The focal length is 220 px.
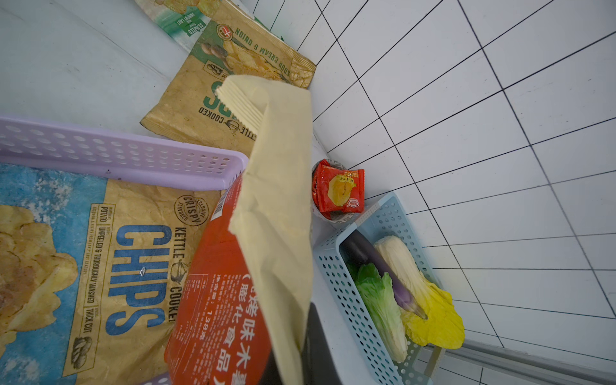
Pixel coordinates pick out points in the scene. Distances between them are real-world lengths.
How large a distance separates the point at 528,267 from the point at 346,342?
33.2cm

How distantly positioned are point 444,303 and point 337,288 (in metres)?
0.18

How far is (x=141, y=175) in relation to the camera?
297 millimetres

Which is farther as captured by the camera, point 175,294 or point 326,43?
point 326,43

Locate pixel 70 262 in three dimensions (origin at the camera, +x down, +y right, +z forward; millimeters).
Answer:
(66, -231, 217)

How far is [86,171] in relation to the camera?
0.27 meters

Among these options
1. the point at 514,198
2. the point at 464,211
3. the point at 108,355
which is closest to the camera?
the point at 108,355

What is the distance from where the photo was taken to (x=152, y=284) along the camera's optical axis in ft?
0.80

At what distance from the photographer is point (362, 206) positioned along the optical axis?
414 millimetres

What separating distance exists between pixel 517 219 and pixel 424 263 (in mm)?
181

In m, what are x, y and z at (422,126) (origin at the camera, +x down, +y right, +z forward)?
(-0.108, 0.218, 0.381)

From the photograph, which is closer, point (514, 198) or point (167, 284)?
point (167, 284)

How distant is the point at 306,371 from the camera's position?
63 mm

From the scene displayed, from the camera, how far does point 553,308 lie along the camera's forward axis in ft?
1.18

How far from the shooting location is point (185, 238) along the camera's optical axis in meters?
0.27

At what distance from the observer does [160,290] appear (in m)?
0.25

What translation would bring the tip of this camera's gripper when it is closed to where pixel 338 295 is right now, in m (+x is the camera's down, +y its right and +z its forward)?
(0.125, 0.070, 0.299)

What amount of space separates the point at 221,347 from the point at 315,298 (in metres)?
0.28

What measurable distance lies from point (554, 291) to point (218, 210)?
1.774 feet

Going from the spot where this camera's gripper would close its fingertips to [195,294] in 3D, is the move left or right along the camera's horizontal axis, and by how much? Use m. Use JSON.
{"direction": "left", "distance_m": 0.094}

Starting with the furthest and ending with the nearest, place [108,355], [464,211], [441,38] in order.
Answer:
[464,211] → [441,38] → [108,355]

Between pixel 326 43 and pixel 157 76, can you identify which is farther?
pixel 326 43

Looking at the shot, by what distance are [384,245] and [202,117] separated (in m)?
0.41

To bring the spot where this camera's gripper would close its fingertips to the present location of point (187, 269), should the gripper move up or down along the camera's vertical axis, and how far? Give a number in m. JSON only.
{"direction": "down", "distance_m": 0.038}

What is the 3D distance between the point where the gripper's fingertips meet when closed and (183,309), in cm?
16.5

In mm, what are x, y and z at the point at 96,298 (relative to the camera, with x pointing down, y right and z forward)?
(101, -207, 219)

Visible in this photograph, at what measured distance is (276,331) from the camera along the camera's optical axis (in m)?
0.07
